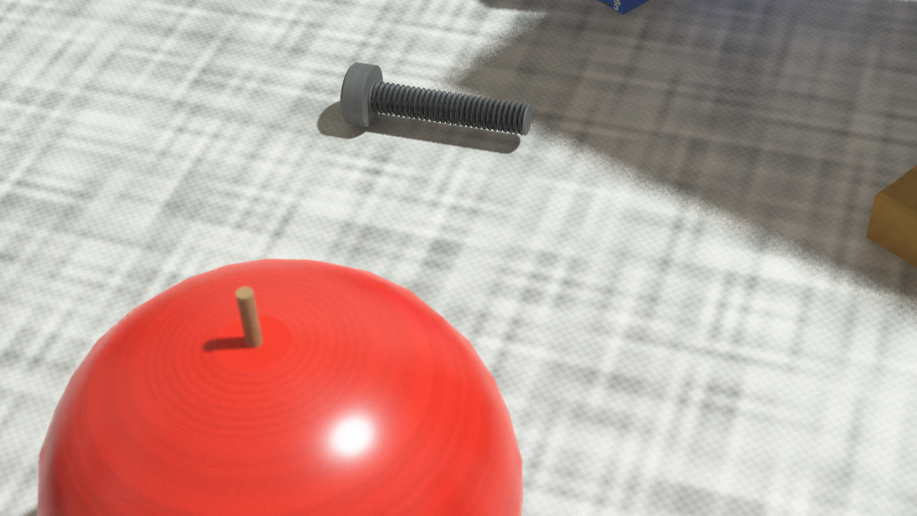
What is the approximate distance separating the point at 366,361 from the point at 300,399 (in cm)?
1.2

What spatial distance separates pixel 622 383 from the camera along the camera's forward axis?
308 mm

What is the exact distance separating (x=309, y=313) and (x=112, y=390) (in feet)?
0.10

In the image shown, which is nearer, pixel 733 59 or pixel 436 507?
pixel 436 507

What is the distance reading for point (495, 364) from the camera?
1.028 ft

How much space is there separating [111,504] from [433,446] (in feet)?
0.15

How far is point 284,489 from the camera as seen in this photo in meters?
0.21

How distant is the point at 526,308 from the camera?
0.33m

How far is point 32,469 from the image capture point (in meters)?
0.30

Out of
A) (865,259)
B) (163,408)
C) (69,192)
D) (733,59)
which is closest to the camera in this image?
(163,408)

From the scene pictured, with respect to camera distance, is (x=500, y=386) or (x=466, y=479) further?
(x=500, y=386)

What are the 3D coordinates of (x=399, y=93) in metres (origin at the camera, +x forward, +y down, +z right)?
(0.364, -0.040, -0.014)

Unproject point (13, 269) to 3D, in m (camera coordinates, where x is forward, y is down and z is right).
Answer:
(0.341, 0.003, -0.100)

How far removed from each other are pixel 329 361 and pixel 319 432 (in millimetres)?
12

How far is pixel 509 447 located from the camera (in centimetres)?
23.6

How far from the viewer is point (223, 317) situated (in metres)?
0.23

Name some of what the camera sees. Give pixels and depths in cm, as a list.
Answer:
- bolt (424, 104): 36.3 cm

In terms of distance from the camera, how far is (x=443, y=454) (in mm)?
219
